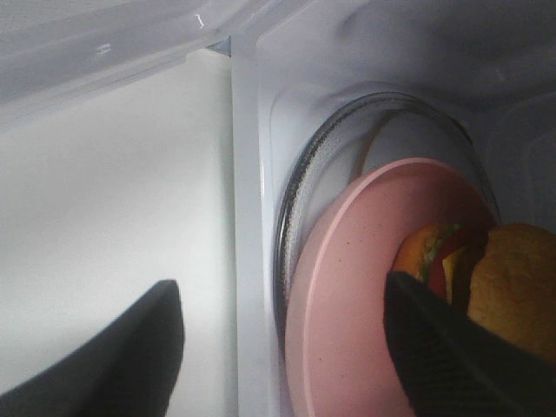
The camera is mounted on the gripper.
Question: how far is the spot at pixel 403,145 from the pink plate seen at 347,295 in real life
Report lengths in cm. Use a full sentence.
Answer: From the pink plate seen at 347,295 to the spot at pixel 403,145 it is 12.7 cm.

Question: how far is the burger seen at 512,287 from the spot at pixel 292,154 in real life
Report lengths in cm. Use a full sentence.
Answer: From the spot at pixel 292,154 to the burger seen at 512,287 it is 13.4 cm.

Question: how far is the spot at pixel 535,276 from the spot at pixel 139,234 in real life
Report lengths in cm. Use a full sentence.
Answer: From the spot at pixel 139,234 to the spot at pixel 535,276 it is 20.5 cm.

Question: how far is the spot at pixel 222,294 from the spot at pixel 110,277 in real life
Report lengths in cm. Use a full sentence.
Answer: From the spot at pixel 110,277 to the spot at pixel 222,294 it is 6.7 cm.

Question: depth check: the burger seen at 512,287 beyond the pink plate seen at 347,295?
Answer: No.

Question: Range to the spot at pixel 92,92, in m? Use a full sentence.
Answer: The z-distance from the camera to the spot at pixel 92,92 is 0.228 m.

